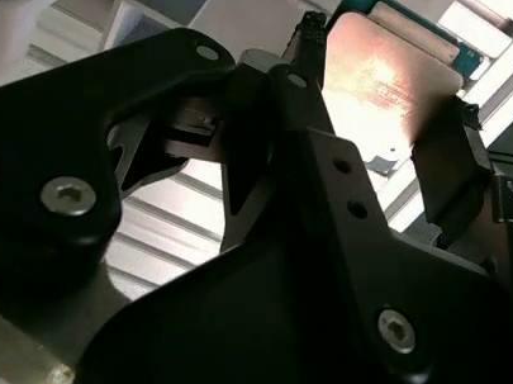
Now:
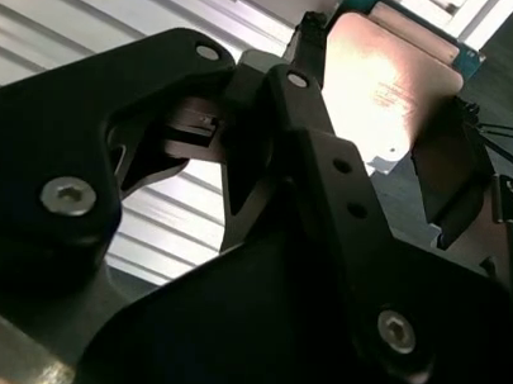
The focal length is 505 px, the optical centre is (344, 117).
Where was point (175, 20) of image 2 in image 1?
hidden
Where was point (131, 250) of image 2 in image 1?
hidden
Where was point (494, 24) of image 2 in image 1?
out of view
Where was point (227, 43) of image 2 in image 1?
hidden
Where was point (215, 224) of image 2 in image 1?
hidden
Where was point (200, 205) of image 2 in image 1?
hidden
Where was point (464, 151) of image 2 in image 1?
on the gripper
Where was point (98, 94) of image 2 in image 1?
on the gripper
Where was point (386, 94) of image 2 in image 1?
moved
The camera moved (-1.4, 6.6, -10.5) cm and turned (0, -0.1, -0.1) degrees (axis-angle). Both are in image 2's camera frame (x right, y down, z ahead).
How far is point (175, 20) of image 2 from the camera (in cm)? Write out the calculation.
Match in image 1: hidden, so can't triangulate
Depth ≈ 40.9 cm
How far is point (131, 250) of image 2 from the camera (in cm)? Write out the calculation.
Match in image 1: hidden, so can't triangulate
Depth ≈ 56.4 cm
